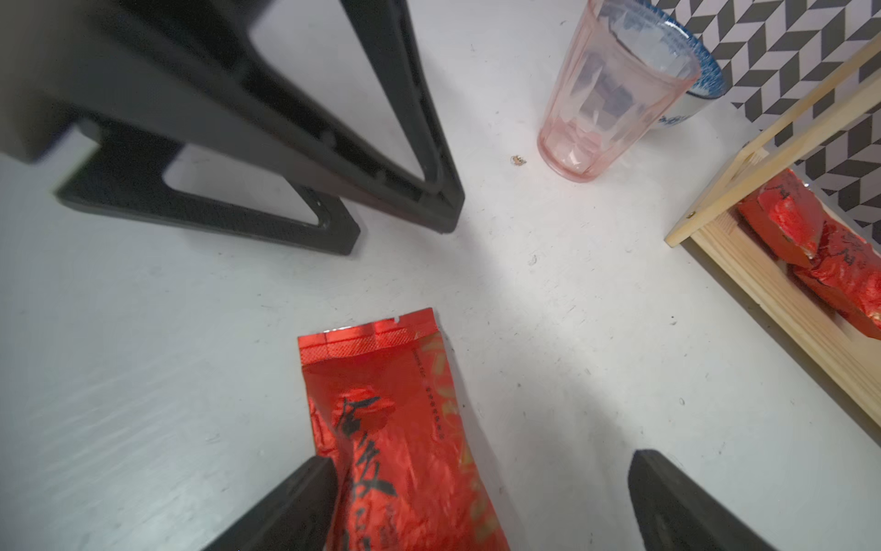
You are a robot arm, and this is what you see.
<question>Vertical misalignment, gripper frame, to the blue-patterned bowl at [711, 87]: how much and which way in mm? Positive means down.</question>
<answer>-112</answer>
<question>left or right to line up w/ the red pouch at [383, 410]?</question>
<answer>left</answer>
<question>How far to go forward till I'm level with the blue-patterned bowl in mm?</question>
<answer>223</answer>
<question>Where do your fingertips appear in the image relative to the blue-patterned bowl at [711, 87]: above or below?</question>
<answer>below</answer>
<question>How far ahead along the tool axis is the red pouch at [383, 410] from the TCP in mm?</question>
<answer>17</answer>
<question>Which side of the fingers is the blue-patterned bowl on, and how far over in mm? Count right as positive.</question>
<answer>197</answer>
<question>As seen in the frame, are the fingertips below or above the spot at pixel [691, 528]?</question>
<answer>above</answer>
